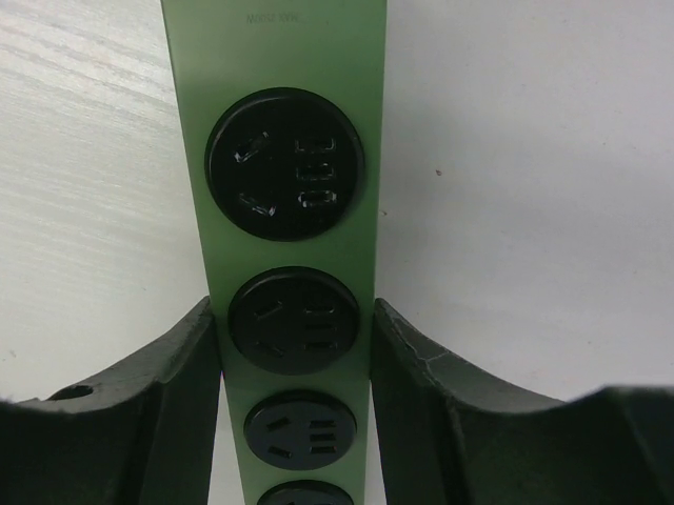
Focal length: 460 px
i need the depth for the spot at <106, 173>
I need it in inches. 5.1 in from the camera.
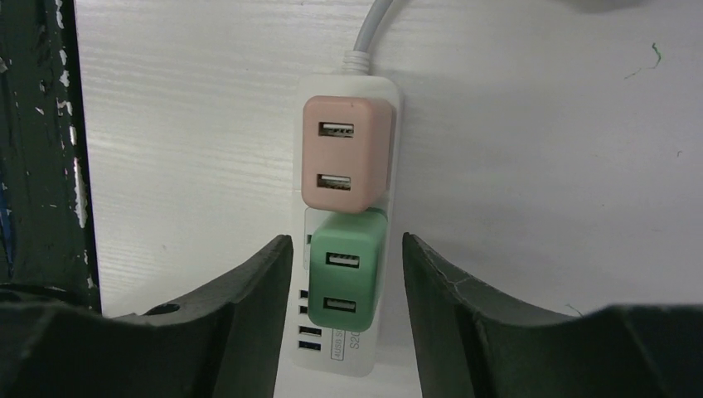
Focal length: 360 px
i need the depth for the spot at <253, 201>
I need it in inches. 8.4 in from the camera.
